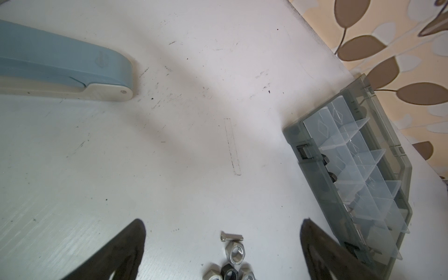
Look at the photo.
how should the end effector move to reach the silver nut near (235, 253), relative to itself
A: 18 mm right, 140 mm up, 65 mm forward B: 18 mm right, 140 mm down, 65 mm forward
B
